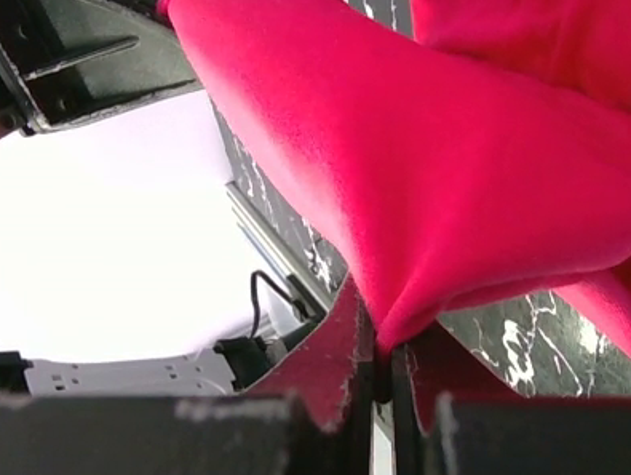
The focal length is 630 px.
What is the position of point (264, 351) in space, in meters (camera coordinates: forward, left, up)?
(0.705, 0.054, -0.123)

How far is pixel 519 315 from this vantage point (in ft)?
1.103

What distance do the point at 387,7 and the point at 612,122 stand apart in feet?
0.550

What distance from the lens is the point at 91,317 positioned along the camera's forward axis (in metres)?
0.964

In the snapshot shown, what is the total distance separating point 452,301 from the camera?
116 millimetres

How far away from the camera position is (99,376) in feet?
1.913

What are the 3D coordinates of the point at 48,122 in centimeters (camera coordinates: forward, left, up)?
(25.6, 10.4, 4.5)

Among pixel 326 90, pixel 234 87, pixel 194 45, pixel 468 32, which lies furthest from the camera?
pixel 468 32

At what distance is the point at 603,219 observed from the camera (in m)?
0.131

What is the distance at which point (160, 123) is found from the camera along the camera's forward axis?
83.3cm

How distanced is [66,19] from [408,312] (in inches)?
7.83

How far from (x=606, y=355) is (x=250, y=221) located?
642mm

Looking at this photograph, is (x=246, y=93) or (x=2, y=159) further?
(x=2, y=159)

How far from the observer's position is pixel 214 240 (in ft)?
3.260

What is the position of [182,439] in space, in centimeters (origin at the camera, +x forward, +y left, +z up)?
(3.5, 0.7, -1.1)

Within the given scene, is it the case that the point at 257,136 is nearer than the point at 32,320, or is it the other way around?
the point at 257,136

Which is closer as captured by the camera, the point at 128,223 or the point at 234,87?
the point at 234,87

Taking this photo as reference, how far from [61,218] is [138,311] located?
20.9 cm

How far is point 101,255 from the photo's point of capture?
0.913 m

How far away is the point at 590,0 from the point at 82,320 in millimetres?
907

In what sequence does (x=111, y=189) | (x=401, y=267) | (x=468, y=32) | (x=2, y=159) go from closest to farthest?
(x=401, y=267), (x=468, y=32), (x=2, y=159), (x=111, y=189)

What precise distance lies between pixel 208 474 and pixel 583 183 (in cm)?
12.4

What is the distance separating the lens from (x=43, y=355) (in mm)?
969
